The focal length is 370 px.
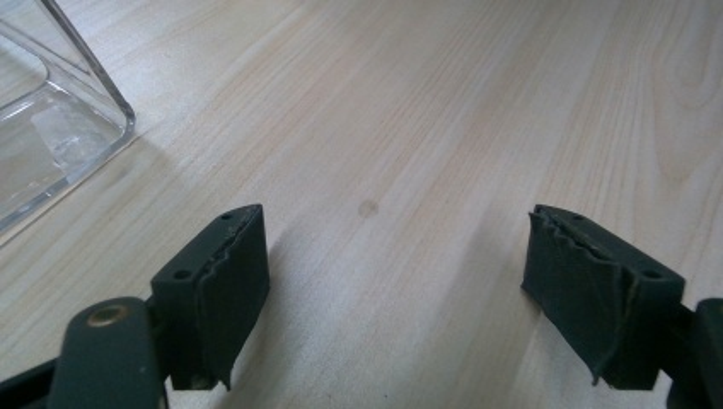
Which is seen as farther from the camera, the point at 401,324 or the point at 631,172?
the point at 631,172

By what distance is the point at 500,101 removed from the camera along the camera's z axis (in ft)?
0.46

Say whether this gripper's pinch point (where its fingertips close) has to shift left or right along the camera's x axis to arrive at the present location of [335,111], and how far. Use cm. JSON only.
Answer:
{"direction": "left", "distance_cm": 1.9}

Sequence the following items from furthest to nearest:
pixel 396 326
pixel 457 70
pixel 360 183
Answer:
pixel 457 70 → pixel 360 183 → pixel 396 326

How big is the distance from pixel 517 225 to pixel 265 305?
0.256 ft

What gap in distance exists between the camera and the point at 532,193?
0.12 metres

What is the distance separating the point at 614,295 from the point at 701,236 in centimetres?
7.8

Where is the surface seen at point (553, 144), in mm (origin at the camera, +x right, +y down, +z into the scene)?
(67, -21, 129)

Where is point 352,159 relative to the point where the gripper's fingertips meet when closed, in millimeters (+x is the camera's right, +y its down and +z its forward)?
(-13, -23, 11)

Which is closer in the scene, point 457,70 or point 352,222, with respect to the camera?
point 352,222

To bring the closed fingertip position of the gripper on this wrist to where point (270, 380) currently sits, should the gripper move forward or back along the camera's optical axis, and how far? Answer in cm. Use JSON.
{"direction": "back", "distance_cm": 2.2}

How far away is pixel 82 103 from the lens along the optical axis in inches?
5.33

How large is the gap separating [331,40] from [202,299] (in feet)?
0.41

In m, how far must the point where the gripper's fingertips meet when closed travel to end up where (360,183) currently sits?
0.02

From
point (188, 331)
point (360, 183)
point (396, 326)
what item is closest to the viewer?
point (188, 331)

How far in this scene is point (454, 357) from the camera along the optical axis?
95 mm

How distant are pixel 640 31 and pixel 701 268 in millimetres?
112

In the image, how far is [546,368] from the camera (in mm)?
93

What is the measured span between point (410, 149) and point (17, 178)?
0.422ft

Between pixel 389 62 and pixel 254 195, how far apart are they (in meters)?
0.08

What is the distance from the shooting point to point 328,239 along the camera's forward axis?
0.361 feet

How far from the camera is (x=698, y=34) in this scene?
160 mm

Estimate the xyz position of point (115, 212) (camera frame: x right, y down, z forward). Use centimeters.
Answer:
(-7.6, 0.2, 11.4)

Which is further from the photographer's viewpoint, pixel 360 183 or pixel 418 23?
pixel 418 23

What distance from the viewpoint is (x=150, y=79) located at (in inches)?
5.59

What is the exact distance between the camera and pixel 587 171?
0.12 m

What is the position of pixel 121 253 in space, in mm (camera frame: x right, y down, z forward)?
(-70, 14, 107)
